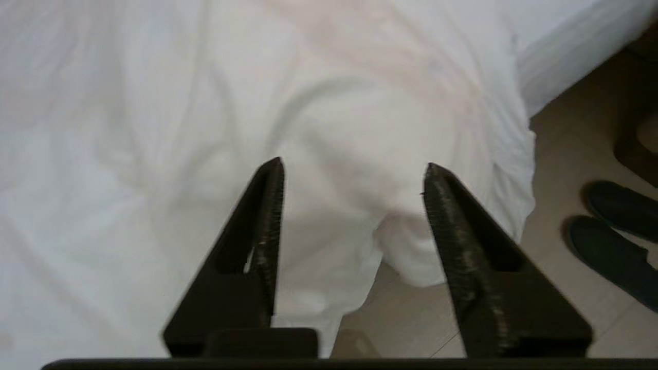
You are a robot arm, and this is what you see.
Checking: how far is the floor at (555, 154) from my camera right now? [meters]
The estimated depth of the floor at (555, 154) from the camera is 0.93 meters.
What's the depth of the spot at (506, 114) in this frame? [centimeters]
The camera is separated from the spot at (506, 114) by 36 centimeters.
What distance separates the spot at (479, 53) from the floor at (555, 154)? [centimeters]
The distance of the spot at (479, 53) from the floor at (555, 154) is about 75 centimeters.
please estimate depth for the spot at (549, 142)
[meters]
The spot at (549, 142) has a depth from the camera of 0.94 meters.
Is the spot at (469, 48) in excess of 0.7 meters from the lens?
No
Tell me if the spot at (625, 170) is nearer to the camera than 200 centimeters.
Yes
